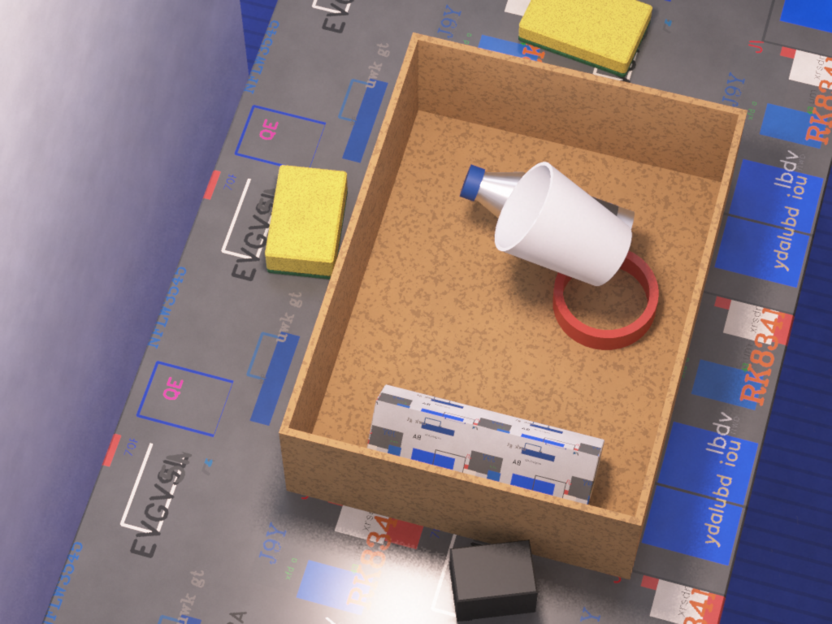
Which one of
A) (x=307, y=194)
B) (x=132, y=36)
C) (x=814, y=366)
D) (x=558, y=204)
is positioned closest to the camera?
(x=558, y=204)

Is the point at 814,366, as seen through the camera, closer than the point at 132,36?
No

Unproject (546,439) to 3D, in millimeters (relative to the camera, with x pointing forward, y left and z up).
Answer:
(2020, -109, -107)

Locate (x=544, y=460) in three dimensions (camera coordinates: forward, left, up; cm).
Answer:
(201.9, -10.7, -12.4)

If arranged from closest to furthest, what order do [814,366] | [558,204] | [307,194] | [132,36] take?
[558,204]
[307,194]
[132,36]
[814,366]

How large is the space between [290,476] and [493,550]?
7.25 inches

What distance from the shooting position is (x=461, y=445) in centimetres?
203.0

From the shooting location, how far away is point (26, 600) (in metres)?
2.58

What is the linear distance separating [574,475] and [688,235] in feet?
0.91

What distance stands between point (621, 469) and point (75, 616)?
476 mm

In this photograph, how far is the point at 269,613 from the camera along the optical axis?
201.2cm

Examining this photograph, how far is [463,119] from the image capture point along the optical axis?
2222mm

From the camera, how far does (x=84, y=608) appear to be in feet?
6.61

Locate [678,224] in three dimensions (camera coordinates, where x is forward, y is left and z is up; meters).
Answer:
(2.174, -0.235, 0.078)

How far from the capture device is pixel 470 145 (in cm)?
221.3

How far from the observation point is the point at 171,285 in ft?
7.06

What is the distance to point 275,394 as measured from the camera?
82.79 inches

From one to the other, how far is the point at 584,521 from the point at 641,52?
1.726 feet

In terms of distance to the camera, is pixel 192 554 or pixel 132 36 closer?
pixel 192 554

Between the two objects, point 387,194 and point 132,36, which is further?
point 132,36

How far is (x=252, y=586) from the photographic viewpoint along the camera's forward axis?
6.637ft

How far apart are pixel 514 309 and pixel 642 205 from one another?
15.8 centimetres

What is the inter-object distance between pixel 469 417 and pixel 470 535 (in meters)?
0.10
